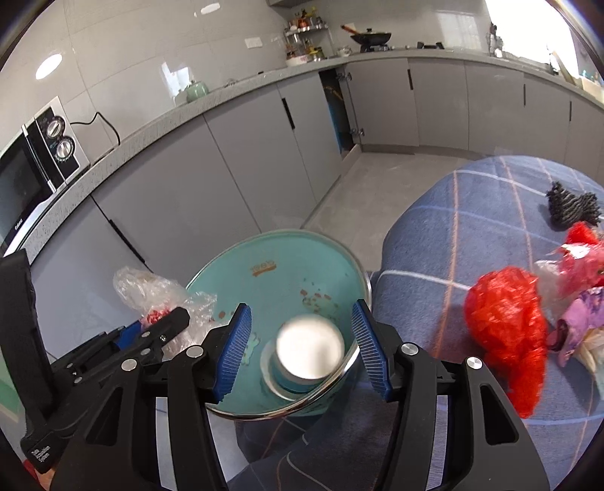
Q1. For my depth test, please say which of the point at (465, 108) and the point at (120, 145) is the farther object. Tell me briefly.
A1. The point at (465, 108) is farther.

Q2. Seen from the camera, which is farther off, the point at (338, 214) or the point at (398, 268)? Tell me briefly.
A2. The farther one is the point at (338, 214).

Q3. Give me the direct distance from the point at (465, 108) to the point at (427, 179). Answer in millimeters. Tell me briefly.
A3. Roughly 602mm.

Q4. Tell me the distance from the viewpoint to the point at (473, 340). Answer in millimeters. Tell me briefly.
A4. Its depth is about 115mm.

